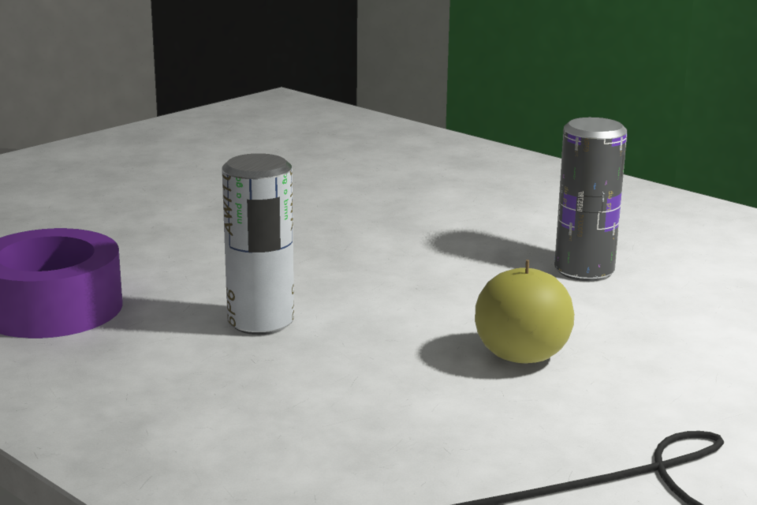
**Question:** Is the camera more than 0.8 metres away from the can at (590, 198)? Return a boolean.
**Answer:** true

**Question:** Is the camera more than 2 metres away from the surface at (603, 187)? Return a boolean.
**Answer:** false

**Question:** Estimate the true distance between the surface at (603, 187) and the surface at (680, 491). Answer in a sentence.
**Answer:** It comes to 0.349 metres.

